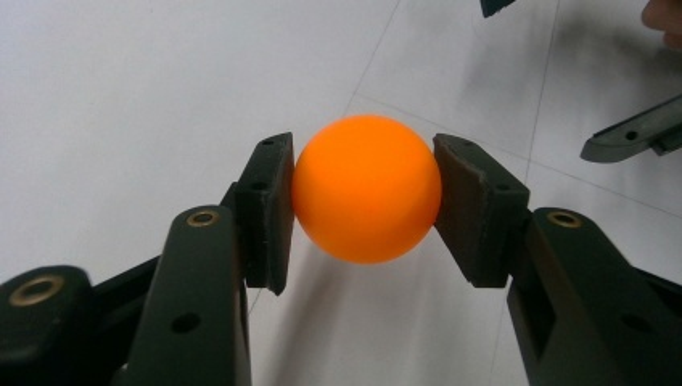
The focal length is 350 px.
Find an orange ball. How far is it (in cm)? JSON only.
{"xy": [365, 185], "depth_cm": 7.8}
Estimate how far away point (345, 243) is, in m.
0.08
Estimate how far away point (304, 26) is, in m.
0.19
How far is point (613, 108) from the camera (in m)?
0.19
